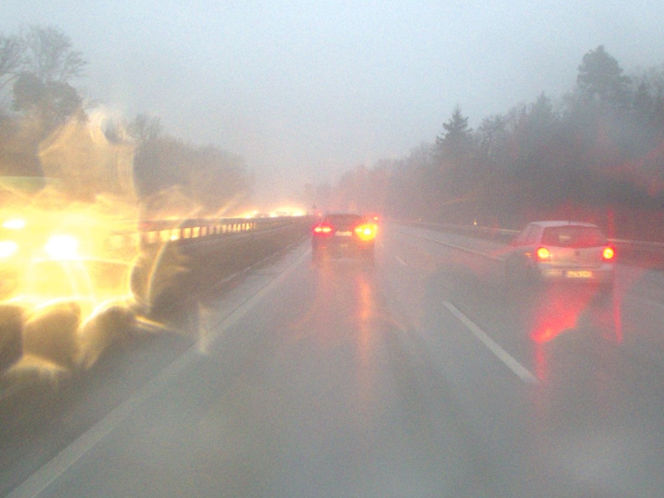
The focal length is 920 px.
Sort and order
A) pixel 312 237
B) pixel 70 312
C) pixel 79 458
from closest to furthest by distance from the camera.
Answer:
pixel 79 458 < pixel 70 312 < pixel 312 237

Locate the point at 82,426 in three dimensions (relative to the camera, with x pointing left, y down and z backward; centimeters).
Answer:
(176, 120, -664)

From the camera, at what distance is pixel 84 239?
545 inches

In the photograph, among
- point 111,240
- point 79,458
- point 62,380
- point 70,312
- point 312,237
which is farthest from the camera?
point 312,237

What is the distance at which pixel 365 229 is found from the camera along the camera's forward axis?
1022 inches

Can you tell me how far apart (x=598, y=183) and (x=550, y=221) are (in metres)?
1.07

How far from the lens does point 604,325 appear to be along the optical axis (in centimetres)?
1591

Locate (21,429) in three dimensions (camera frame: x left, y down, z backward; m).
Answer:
(2.28, 1.26, -6.93)

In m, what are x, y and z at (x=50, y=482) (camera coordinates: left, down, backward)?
(1.63, 1.29, -5.49)

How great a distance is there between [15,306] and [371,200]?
16.9 metres

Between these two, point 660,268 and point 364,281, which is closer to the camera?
point 660,268

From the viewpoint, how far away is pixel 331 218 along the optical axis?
25.9 meters

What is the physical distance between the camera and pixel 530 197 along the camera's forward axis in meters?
16.1

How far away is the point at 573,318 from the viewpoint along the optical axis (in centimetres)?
1598

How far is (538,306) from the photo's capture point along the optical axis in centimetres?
1592

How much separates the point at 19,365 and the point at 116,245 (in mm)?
7454

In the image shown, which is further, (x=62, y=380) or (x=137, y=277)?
(x=137, y=277)

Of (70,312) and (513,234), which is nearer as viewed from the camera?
(70,312)

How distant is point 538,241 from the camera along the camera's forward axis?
16071 mm

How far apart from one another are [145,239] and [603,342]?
28.8 feet

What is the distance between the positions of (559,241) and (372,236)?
33.6 ft

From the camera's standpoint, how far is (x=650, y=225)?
16051 millimetres

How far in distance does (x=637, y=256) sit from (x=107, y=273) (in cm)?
913
